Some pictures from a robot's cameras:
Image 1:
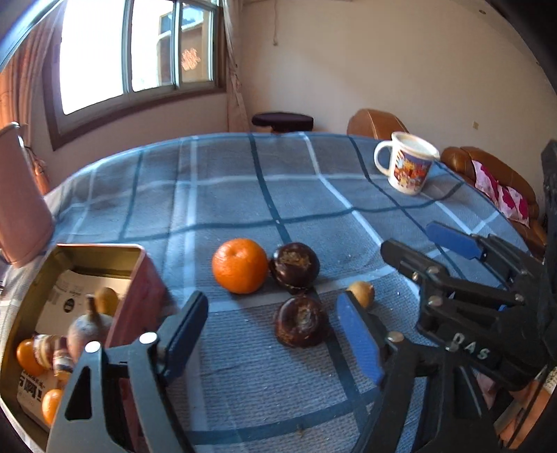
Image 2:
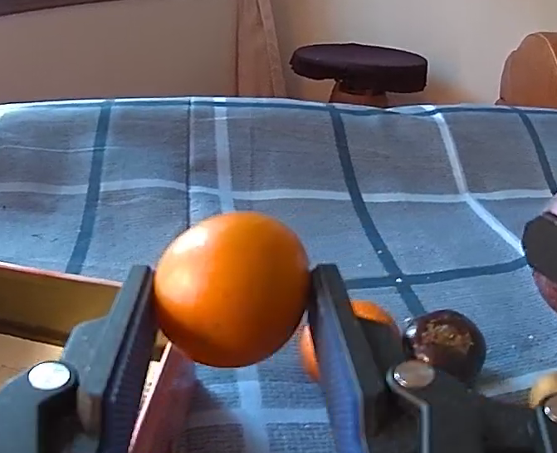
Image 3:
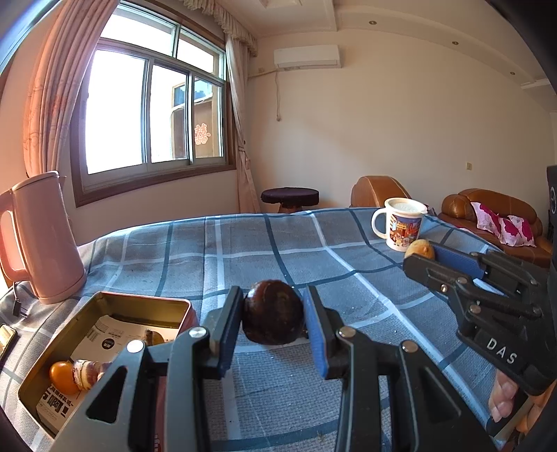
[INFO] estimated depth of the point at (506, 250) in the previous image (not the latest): 34.4 centimeters
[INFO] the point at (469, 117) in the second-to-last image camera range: 46.1 centimeters
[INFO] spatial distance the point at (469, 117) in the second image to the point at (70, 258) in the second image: 37.5 centimeters
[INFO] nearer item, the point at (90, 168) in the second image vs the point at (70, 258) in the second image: the point at (70, 258) in the second image
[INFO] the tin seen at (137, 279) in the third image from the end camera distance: 13.0 centimeters
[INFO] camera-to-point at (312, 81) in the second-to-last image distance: 240.8 centimeters
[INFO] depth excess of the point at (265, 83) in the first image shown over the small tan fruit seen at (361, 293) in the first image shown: 178.6 centimeters
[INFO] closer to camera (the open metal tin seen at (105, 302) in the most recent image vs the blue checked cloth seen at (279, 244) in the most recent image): the open metal tin
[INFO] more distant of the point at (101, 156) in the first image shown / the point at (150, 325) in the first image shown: the point at (101, 156) in the first image shown
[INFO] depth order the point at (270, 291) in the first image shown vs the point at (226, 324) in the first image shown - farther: the point at (270, 291) in the first image shown
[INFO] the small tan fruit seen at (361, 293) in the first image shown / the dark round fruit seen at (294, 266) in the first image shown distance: 5.9 centimeters
